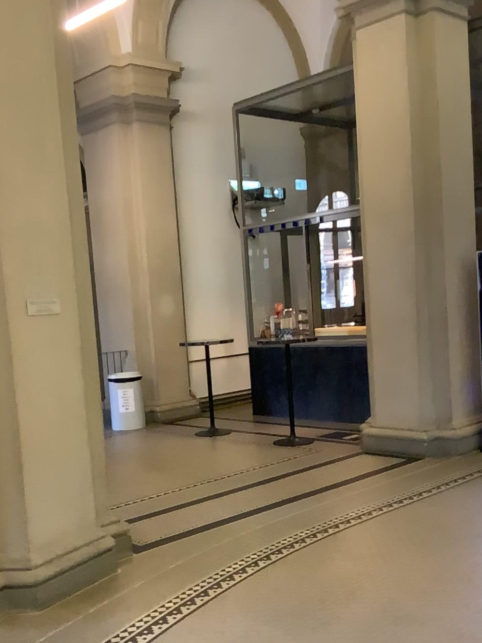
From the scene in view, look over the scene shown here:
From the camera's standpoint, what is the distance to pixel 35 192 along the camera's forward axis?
4232 mm

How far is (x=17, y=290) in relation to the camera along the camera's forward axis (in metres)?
4.08

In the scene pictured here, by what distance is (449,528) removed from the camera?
483cm

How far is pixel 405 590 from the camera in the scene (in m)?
3.91

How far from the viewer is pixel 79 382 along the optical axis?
444 centimetres

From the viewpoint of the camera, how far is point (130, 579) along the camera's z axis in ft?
14.1

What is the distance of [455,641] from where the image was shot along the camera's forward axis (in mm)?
3313

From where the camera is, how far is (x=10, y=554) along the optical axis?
403 cm

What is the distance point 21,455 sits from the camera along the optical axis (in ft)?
13.3
